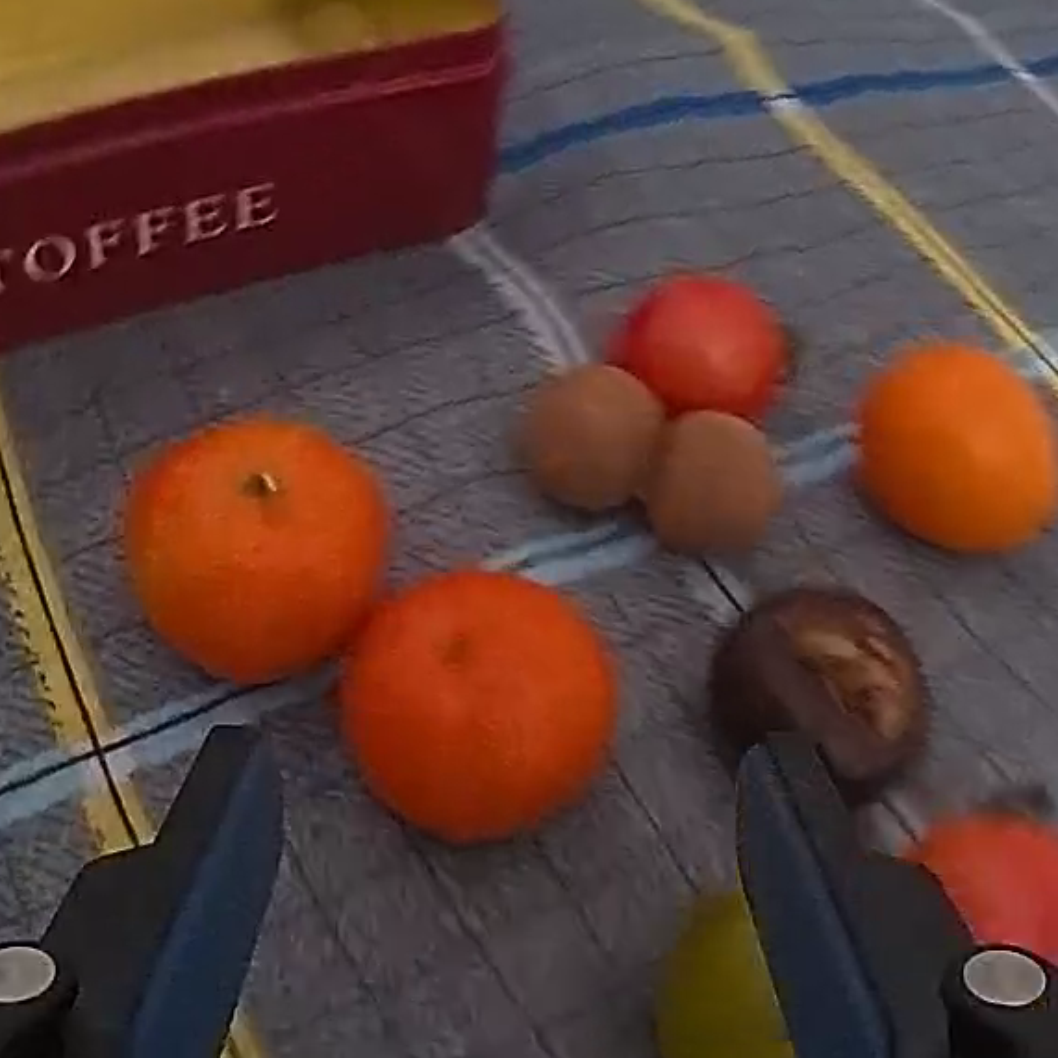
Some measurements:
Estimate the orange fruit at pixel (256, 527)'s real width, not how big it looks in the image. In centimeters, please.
~4.1 cm

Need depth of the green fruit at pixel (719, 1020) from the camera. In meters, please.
~0.130 m

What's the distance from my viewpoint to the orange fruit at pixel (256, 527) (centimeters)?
~16.1 cm

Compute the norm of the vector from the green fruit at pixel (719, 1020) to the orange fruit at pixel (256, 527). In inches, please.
~3.7 in

